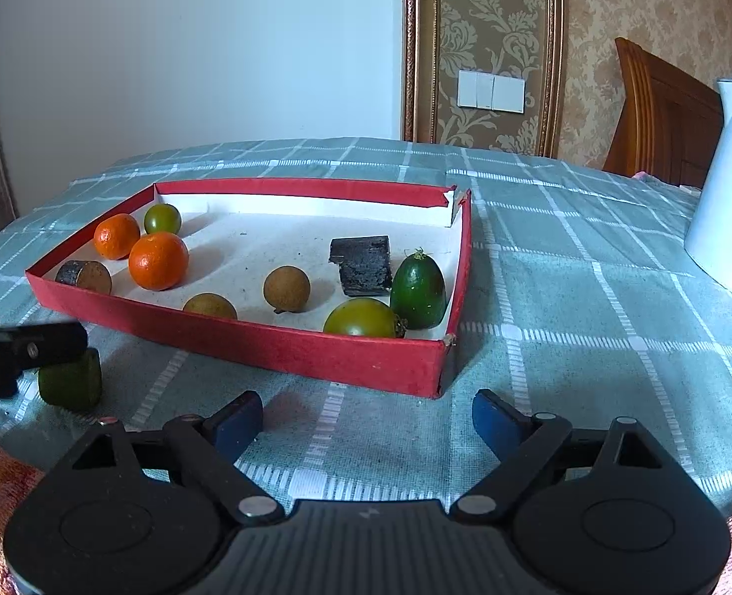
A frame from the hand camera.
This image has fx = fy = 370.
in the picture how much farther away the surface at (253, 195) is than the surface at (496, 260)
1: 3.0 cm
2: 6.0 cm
2: 6.0 cm

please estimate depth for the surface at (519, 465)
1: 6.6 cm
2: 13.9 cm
1: 6.6 cm

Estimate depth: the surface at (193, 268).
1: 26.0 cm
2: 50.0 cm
1: 26.0 cm

